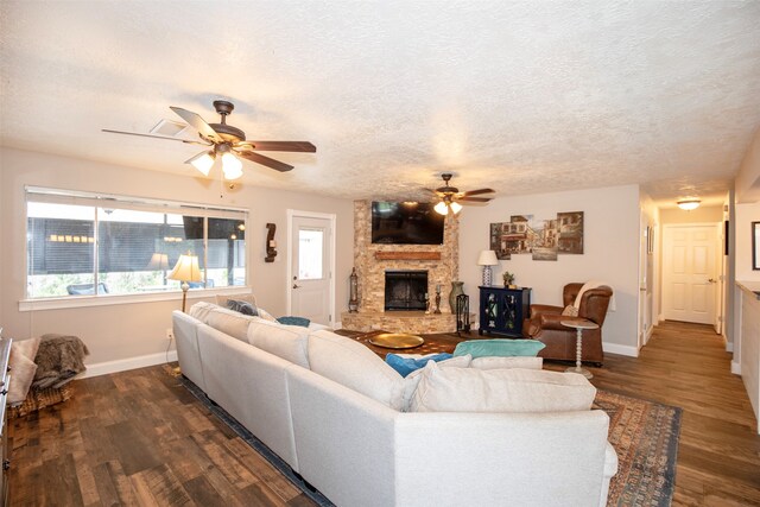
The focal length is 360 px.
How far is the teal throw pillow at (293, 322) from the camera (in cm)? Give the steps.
Edges: (276, 318), (310, 322)
Real span ≈ 38.7 cm
Span in pixels = √((310 - 276)² + (322 - 318)²) = 34 px
Distance = focal length · real span / span in pixels = 360 · 38.7 / 34 = 409.8 cm
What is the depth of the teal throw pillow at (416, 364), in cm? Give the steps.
Edges: (384, 358), (451, 357)
Real span ≈ 38.5 cm
Span in pixels = √((451 - 384)² + (358 - 357)²) = 67 px
Distance = focal length · real span / span in pixels = 360 · 38.5 / 67 = 206.9 cm
